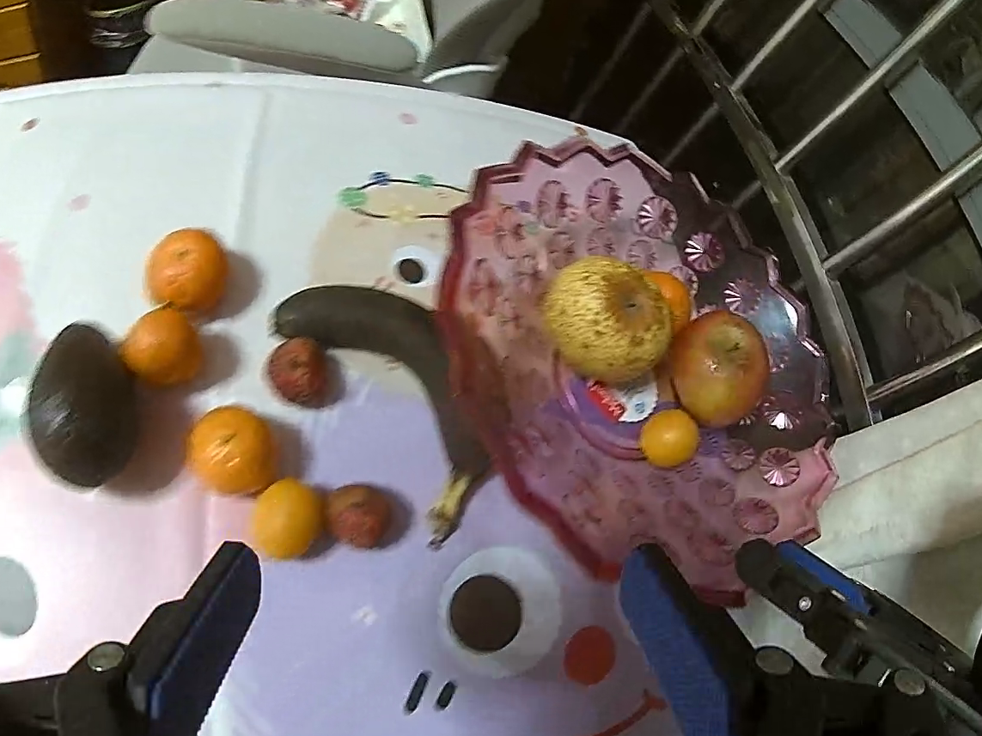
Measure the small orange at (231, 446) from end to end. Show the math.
True span ≈ 3.8 cm
Edge pixels: (231, 405), (231, 494)
Apparent span = 494 − 405 = 89 px
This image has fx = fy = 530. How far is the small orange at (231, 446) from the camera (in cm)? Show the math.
Distance from the camera = focal length × true span / apparent span = 530 × 3.8 / 89 = 22.6 cm
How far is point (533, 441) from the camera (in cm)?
23.9
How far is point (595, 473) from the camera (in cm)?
27.0
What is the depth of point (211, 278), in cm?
23.6
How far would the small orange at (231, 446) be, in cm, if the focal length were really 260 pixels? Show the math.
Distance from the camera = focal length × true span / apparent span = 260 × 3.8 / 89 = 11.1 cm
